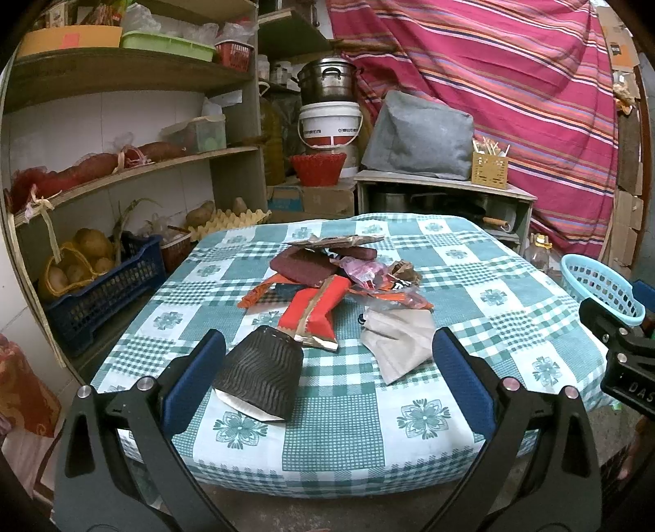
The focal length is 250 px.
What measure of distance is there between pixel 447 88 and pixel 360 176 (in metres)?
0.713

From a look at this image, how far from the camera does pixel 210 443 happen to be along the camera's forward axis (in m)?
0.154

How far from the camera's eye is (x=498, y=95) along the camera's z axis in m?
0.850

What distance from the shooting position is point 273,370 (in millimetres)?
188

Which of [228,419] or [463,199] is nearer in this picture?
[228,419]

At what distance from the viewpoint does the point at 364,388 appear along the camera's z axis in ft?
0.697

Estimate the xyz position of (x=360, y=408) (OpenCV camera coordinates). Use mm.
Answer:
(29, 129, 193)

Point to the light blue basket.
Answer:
(602, 286)

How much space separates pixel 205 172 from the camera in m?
0.928

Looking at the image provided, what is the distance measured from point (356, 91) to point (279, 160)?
0.513 metres

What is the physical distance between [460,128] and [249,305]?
0.987 metres

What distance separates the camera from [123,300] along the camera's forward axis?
16.22 inches

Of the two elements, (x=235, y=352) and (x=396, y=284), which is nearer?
(x=235, y=352)

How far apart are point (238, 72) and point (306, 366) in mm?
903

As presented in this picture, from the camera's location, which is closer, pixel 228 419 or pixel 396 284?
pixel 228 419

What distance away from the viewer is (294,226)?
0.592m

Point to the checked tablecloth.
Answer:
[339,413]

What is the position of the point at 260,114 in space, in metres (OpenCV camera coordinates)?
(-0.251, -0.546, 0.808)

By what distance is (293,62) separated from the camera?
1.088m
